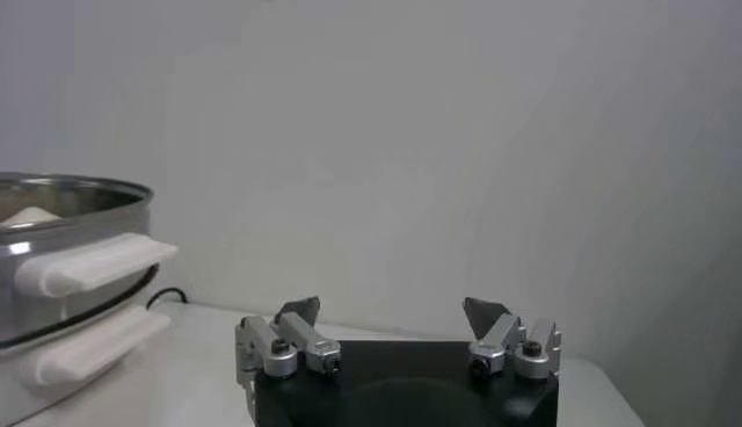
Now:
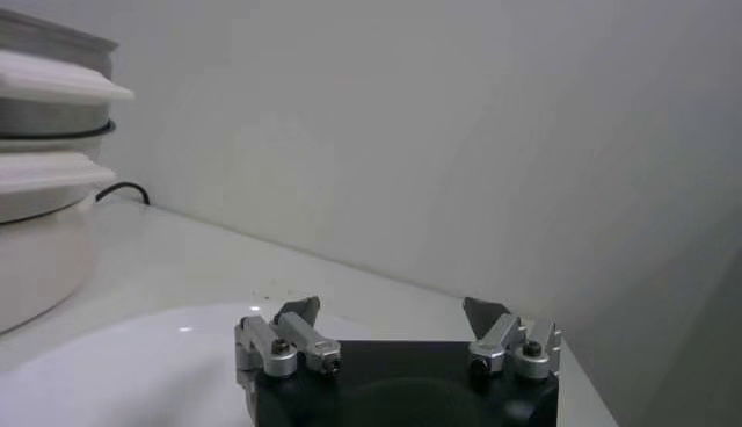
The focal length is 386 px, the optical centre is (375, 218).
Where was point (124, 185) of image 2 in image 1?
[162, 288]
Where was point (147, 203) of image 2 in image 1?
[185, 302]
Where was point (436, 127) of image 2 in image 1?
[446, 192]
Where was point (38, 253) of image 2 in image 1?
[113, 404]
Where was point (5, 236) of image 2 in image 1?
[86, 399]
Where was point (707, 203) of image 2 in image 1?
[725, 225]
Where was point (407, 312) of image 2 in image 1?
hidden
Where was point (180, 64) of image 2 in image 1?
[198, 170]
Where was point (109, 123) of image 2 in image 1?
[153, 263]
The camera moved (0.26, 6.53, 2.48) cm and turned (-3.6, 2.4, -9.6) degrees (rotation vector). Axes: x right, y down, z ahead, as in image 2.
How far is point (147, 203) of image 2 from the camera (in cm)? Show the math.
Same point in image 1: (185, 302)
Lens distortion: small
Without the rotation = (185, 302) rotated by (3.6, -2.4, 9.6) degrees = (157, 244)
Disparity in y = 244 − 203 = 41 px
Pixels from centre = 244 − 218 = 26 px
Depth = (focal length × move down − pixels from centre × move ahead) ÷ disparity = (386 × 6.53 − 26 × 2.48) ÷ 41 = (2520.58 − 64.48) ÷ 41 = 2456.1 ÷ 41 = 59.9 cm
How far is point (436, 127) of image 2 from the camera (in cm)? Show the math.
Same point in image 1: (446, 192)
Lens distortion: small
Without the rotation = (446, 192) rotated by (3.6, -2.4, 9.6) degrees = (435, 179)
Disparity in y = 179 − 127 = 52 px
Pixels from centre = 179 − 218 = -39 px
Depth = (focal length × move down − pixels from centre × move ahead) ÷ disparity = (386 × 6.53 − (-39) × 2.48) ÷ 52 = (2520.58 − (-96.72)) ÷ 52 = 2617.3 ÷ 52 = 50.3 cm
